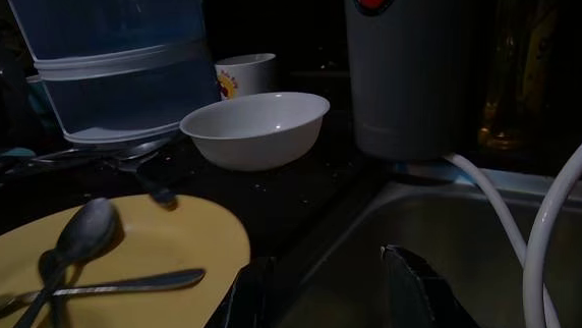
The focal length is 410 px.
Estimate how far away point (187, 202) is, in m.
0.314
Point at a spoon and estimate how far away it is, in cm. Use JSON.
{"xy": [86, 233], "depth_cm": 29.6}
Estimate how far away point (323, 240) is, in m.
0.327
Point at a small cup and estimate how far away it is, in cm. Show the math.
Pixel: (244, 74)
Endpoints: (219, 80), (274, 70)
Size in pixels = sqrt((274 - 219)^2 + (80 - 70)^2) = 56 px
True size: about 7.4 cm
Distance = focal length * true size / size in pixels = 410 * 7.4 / 56 = 54.2 cm
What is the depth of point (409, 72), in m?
0.357
